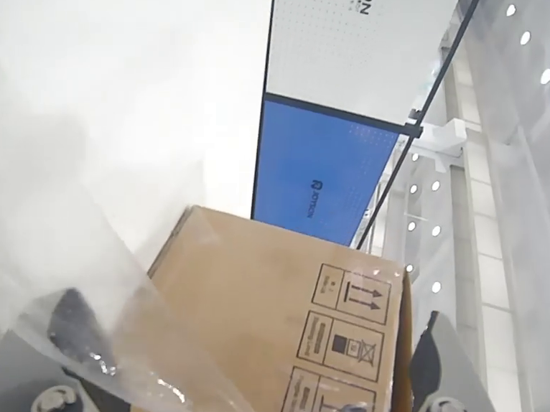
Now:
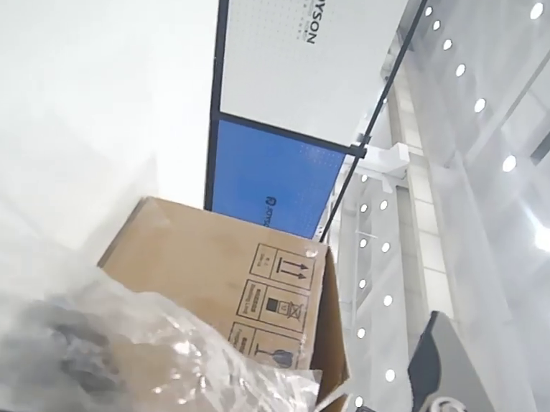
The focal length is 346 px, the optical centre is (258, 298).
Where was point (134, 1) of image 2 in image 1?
out of view
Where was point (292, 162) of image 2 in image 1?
[341, 143]
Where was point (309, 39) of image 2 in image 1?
[363, 10]
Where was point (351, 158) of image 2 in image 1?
[405, 138]
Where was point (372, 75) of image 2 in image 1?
[431, 48]
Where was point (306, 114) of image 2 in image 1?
[357, 91]
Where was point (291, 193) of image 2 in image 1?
[338, 176]
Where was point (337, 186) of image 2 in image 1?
[389, 168]
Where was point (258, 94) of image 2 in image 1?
[306, 71]
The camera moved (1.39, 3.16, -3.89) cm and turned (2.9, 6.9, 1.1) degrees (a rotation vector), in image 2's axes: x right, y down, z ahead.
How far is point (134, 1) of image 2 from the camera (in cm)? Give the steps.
Match in image 1: out of view, so can't triangulate
Estimated depth ~ 19.5 cm
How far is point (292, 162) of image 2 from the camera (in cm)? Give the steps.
Match in image 1: (341, 143)
Lens distortion: small
Corrected for the turn = (341, 143) rotated by (-2.9, -6.9, -1.1) degrees = (294, 165)
Parallax in y = 165 - 162 = 3 px, too small to triangulate
Estimated depth ~ 253.6 cm
